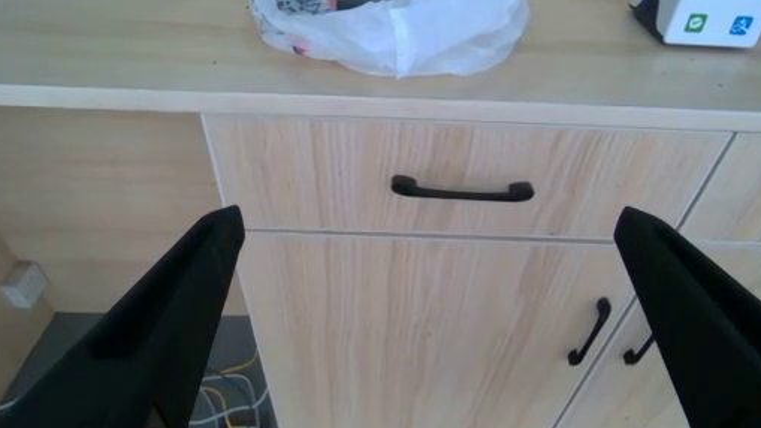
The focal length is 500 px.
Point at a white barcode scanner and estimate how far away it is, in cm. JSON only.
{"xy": [704, 0], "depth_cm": 48.0}
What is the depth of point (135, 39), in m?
0.46
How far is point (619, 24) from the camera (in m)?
0.54
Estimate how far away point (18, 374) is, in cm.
122.8
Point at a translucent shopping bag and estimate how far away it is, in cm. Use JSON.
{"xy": [428, 30], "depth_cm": 36.3}
